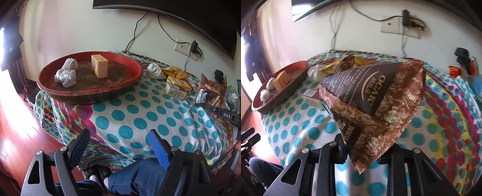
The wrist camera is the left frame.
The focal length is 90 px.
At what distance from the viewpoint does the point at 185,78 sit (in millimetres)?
262

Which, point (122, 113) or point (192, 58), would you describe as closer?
point (122, 113)

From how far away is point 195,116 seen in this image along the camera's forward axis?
7.31 inches

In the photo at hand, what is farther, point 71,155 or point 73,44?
point 73,44

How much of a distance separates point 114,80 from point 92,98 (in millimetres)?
113

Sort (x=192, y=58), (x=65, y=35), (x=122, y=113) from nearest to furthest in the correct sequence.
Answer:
(x=122, y=113)
(x=192, y=58)
(x=65, y=35)

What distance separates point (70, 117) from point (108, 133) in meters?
0.10

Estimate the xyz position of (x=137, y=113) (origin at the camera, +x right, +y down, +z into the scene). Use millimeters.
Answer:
(35, 19, 173)

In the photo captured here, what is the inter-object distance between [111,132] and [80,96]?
8.0 cm

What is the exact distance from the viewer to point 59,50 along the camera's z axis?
630mm

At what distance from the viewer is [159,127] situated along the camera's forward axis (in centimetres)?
15.4

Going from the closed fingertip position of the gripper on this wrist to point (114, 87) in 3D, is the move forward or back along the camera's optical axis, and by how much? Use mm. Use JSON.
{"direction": "forward", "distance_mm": 29}

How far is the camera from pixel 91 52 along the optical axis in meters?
0.36

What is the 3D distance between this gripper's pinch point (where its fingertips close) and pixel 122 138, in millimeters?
29

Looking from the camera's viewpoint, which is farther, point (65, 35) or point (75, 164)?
point (65, 35)

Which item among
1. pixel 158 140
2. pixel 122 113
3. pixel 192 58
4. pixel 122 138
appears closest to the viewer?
pixel 158 140

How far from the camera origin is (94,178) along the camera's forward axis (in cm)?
40.7

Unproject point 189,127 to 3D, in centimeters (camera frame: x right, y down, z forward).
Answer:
(15.3, 5.2, 15.4)

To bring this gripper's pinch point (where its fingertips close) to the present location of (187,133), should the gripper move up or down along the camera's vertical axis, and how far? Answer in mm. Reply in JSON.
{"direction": "down", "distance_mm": 26}

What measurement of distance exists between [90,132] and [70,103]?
71 mm

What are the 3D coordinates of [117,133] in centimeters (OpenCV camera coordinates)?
(-0.2, 4.9, 14.8)

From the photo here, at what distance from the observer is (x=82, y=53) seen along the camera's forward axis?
0.34 meters

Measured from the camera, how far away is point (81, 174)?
1.595 feet

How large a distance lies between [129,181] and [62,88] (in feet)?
1.12

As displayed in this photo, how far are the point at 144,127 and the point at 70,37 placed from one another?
822 millimetres

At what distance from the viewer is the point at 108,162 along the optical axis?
0.44 meters

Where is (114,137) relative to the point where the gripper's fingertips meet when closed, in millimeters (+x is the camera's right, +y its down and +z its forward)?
(-8, 23, 24)
